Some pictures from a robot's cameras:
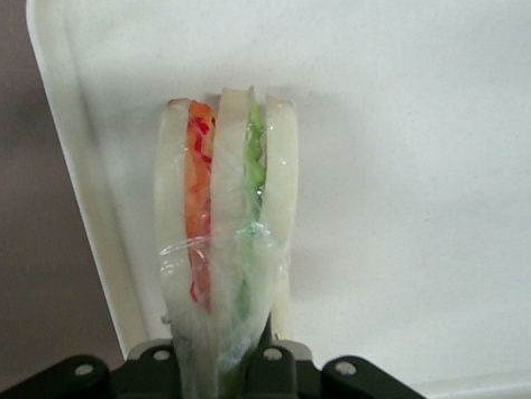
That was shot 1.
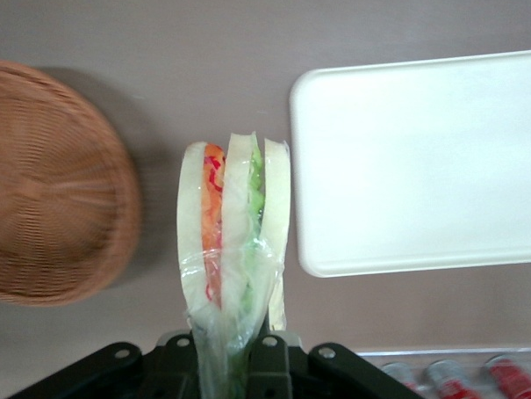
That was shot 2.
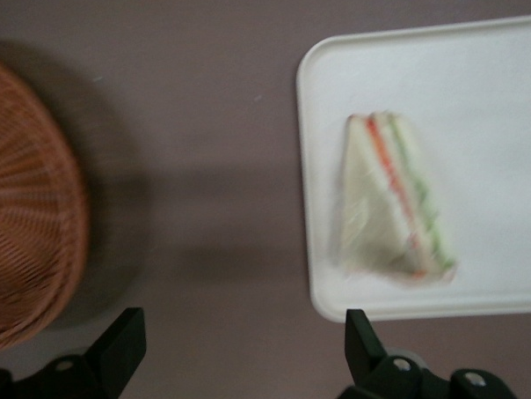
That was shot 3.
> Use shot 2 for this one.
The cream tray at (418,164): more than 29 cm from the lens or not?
Yes
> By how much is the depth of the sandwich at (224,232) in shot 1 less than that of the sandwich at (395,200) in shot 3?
18.7 cm
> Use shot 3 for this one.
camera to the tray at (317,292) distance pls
About 34.5 cm
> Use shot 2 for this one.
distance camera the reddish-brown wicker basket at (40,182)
About 42.1 cm
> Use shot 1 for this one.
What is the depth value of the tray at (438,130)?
About 20.1 cm
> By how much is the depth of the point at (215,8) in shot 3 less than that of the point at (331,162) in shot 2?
13.3 cm
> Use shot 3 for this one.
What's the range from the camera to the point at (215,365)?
About 37.8 cm
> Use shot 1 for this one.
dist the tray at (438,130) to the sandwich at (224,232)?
About 12.3 cm
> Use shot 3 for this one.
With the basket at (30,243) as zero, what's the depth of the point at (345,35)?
About -5.1 cm
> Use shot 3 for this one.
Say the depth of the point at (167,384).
About 38.8 cm
